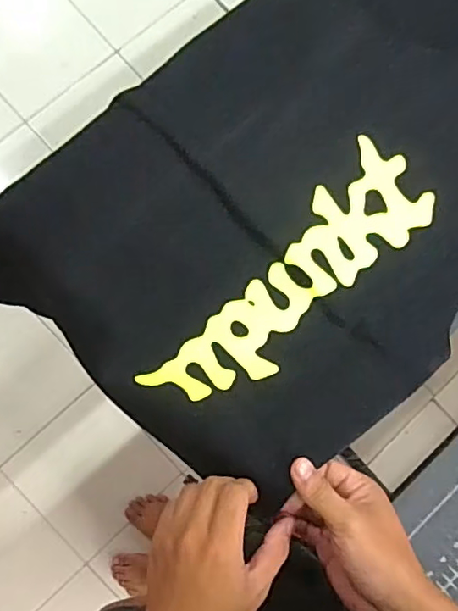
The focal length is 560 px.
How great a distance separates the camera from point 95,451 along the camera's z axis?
1337mm

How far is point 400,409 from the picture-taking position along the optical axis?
1493mm

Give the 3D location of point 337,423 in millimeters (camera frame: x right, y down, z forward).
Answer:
(91, 100, 463)

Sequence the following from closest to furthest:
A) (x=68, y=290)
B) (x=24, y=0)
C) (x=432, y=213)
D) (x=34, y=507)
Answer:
(x=68, y=290) → (x=432, y=213) → (x=34, y=507) → (x=24, y=0)

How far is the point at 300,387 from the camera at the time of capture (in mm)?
488

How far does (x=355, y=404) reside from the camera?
0.473 m

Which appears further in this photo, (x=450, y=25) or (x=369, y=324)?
(x=450, y=25)

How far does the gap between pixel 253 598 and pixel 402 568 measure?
0.349 feet

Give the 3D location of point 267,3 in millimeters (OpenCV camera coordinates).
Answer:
(40, -313, 639)

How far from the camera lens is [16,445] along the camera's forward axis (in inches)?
52.78

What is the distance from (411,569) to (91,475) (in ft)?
3.618

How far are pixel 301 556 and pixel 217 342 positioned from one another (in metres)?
0.199

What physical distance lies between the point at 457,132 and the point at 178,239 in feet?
1.010

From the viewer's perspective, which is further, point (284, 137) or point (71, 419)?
point (71, 419)

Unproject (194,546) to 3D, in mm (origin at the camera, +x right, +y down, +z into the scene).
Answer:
(-24, 168, 373)

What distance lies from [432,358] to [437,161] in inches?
8.24

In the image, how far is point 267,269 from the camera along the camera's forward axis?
0.539m

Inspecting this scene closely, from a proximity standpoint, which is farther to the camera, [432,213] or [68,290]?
[432,213]

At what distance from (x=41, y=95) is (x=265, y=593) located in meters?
1.546

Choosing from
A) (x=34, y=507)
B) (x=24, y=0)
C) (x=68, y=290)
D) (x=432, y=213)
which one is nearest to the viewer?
(x=68, y=290)

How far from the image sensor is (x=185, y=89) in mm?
590

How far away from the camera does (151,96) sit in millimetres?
590

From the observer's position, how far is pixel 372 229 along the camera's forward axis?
567mm
